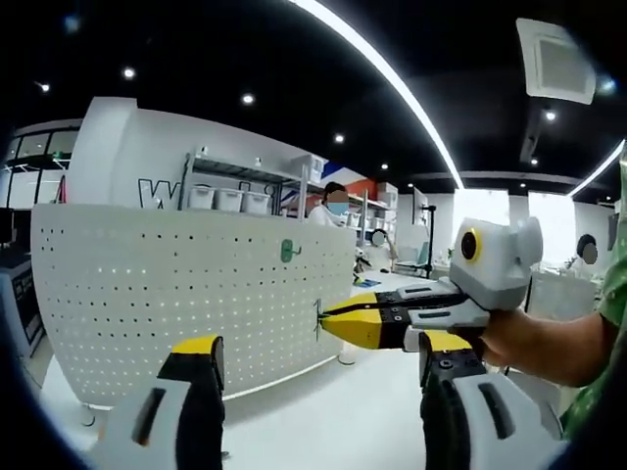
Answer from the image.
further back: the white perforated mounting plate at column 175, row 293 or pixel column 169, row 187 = Pixel column 169, row 187.
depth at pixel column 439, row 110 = 210.8 cm.
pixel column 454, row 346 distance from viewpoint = 7.7 cm.
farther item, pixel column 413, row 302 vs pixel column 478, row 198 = Pixel column 478, row 198.
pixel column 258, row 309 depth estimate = 35.7 cm.
